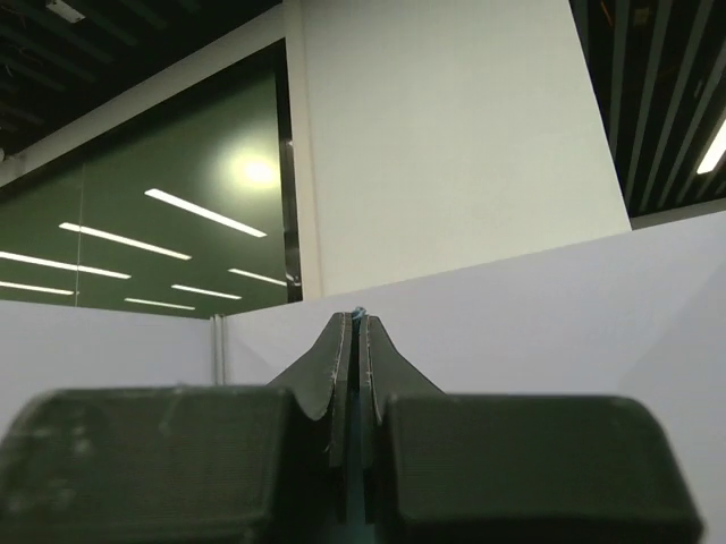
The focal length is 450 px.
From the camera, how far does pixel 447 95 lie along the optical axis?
44.53 inches

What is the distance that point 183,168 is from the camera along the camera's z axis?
5.673ft

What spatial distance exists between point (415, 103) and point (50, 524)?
124.7 centimetres

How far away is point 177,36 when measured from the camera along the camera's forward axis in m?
1.748

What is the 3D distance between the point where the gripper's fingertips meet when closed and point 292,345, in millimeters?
986

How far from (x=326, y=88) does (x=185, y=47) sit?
82.5 cm

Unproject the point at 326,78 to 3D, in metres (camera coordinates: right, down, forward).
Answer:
(-0.118, -0.590, 1.353)

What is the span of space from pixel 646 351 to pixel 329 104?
1.040 m

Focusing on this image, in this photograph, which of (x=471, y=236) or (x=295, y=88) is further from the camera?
(x=295, y=88)

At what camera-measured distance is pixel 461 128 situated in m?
1.099

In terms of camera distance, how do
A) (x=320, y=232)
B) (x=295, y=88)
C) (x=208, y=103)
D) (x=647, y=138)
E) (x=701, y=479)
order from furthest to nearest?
(x=647, y=138), (x=208, y=103), (x=295, y=88), (x=320, y=232), (x=701, y=479)

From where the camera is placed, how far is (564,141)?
97.6 centimetres

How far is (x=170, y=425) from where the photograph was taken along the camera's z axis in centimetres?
3.3

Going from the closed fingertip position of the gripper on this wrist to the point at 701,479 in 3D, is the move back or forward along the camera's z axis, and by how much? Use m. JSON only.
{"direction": "forward", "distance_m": 0.546}

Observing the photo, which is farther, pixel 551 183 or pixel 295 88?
pixel 295 88

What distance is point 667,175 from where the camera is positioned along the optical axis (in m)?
2.686

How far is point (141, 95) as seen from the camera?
75.88 inches

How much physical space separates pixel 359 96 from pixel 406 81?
151 mm

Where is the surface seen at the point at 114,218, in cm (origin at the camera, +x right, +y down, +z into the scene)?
(-110.2, -23.4, 193.7)

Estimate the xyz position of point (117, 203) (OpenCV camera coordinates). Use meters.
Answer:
(-1.088, -0.300, 1.940)

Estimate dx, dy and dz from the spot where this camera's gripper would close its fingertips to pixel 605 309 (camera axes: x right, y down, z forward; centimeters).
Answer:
(43.3, 5.1, 64.0)

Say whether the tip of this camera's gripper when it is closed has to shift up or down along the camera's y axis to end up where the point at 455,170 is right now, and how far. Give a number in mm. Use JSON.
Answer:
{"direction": "up", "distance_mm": 266}

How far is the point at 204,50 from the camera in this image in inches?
68.59

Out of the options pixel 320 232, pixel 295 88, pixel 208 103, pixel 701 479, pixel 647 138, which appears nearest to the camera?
pixel 701 479

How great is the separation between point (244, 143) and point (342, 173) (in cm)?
49.7

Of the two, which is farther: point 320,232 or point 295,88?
point 295,88

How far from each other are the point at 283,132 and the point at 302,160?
196 mm
